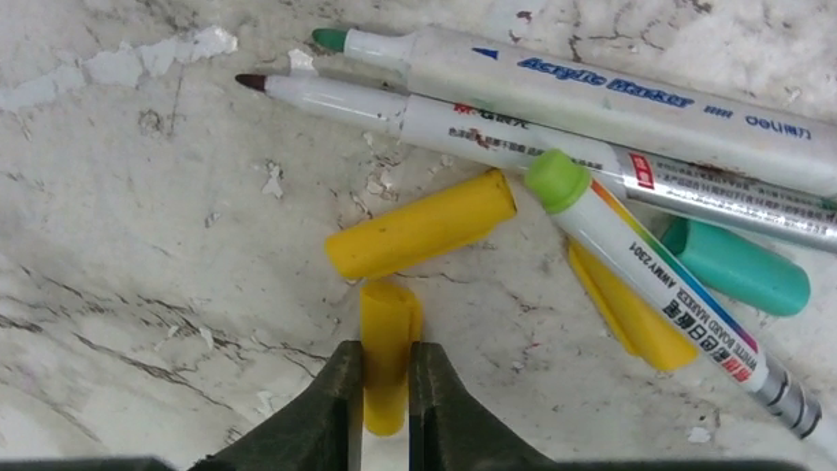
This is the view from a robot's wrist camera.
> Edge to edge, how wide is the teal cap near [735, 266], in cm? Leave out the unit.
1.2
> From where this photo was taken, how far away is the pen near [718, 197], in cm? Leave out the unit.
11.6
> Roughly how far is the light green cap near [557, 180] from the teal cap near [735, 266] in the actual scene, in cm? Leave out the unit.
4.6
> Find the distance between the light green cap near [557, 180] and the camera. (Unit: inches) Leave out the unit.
4.2
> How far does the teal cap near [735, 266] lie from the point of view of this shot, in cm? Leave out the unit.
12.2
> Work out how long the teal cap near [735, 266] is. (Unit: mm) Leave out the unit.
33
